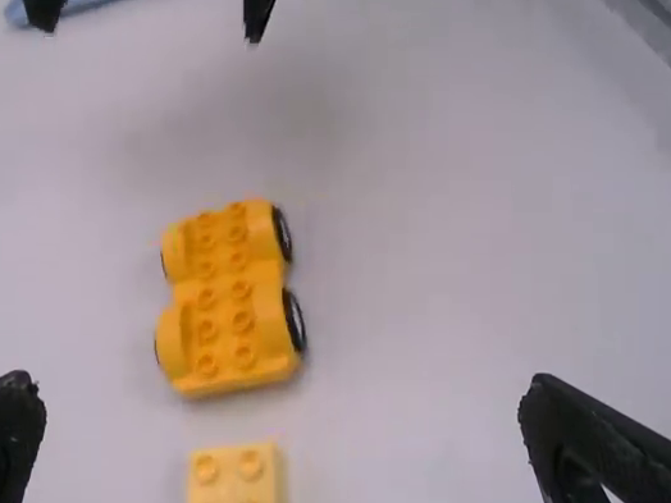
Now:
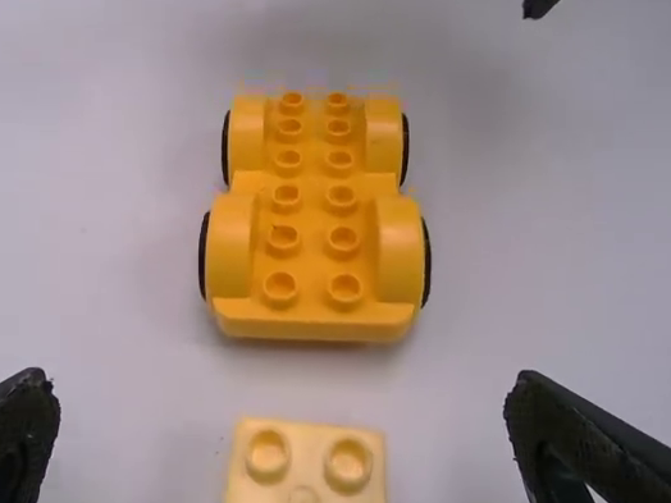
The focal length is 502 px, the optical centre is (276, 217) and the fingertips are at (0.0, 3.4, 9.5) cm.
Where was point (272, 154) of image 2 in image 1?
[195, 265]
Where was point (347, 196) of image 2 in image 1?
[242, 287]
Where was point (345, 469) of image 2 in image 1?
[249, 468]
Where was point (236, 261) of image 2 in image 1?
[175, 355]
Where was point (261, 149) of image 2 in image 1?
[186, 264]
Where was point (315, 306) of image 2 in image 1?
[230, 370]
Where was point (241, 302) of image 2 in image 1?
[186, 379]
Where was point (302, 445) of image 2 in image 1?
[224, 460]
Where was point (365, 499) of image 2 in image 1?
[263, 483]
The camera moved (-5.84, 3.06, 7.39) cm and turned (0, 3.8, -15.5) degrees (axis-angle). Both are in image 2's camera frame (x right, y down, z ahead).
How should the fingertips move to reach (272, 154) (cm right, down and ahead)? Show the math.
Match in image 1: (195, 265)
Lens distortion: small
Corrected for the turn = (195, 265) rotated by (0, -3.8, 15.5) degrees = (151, 237)
Shift in x = 151 - 272 = -121 px
Pixels from centre = 151 - 276 = -125 px
Depth = (focal length * move right - pixels from centre * move ahead) / shift = (502 * (-5.84) - (-125) * 7.39) / (-121) = (-2931.68 - (-923.75)) / (-121) = -2007.93 / (-121) = 16.6 cm
Right of the camera = (x - centre x) * depth / focal length = (272 - 276) * 16.6 / 502 = -0.1 cm
Down from the camera = (y - centre y) * depth / focal length = (154 - 217) * 16.6 / 502 = -2.1 cm
From the fingertips = (right, down, depth) - fingertips = (-0.1, -2.1, 16.6) - (0.0, 3.4, 9.5) = (-0.1, -5.5, 7.1) cm
Would closing now pinch that exact spot? no
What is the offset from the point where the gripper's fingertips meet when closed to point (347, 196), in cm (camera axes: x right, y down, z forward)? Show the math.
Match in image 1: (242, 287)
Lens distortion: small
Corrected for the turn = (242, 287) rotated by (0, -3.8, 15.5) degrees = (191, 271)
Shift in x = 191 - 347 = -156 px
Pixels from centre = 191 - 276 = -85 px
Depth = (focal length * move right - pixels from centre * move ahead) / shift = (502 * (-5.84) - (-85) * 7.39) / (-156) = (-2931.68 - (-628.15)) / (-156) = -2303.53 / (-156) = 14.8 cm
Right of the camera = (x - centre x) * depth / focal length = (347 - 276) * 14.8 / 502 = 2.1 cm
Down from the camera = (y - centre y) * depth / focal length = (196 - 217) * 14.8 / 502 = -0.6 cm
From the fingertips = (right, down, depth) - fingertips = (2.1, -0.6, 14.8) - (0.0, 3.4, 9.5) = (2.1, -4.0, 5.3) cm
Would closing now pinch that exact spot? no
